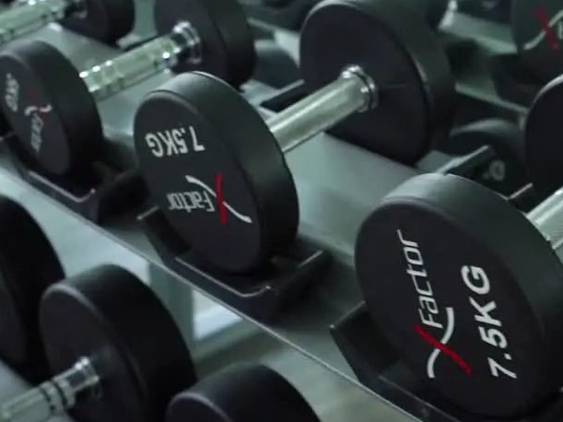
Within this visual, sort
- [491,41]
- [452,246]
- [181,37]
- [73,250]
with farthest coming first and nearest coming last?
1. [73,250]
2. [491,41]
3. [181,37]
4. [452,246]

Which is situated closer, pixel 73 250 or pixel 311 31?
pixel 311 31

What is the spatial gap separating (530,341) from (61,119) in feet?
1.91

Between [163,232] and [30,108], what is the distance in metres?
0.23

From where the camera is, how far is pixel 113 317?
99 cm

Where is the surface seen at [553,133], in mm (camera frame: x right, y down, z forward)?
(228, -65, 816)

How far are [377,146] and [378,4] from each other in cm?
16

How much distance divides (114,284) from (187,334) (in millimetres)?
707

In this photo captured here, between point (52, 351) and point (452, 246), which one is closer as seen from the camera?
point (452, 246)

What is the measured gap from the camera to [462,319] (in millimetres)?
652

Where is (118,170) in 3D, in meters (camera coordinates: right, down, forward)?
(-0.18, -0.04, 1.10)

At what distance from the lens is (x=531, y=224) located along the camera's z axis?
630mm

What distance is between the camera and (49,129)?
105 centimetres

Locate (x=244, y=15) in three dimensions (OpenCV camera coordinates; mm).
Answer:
(-44, -232, 1170)

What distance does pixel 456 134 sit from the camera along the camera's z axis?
1198 millimetres

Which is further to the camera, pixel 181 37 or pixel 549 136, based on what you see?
pixel 181 37

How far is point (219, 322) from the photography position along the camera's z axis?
1777mm

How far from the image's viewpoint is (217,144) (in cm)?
81

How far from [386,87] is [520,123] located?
1.27 ft

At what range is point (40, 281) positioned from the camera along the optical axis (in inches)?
45.7

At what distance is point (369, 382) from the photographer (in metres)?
0.76

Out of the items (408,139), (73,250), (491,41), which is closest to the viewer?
(408,139)

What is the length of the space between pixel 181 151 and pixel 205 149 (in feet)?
0.12
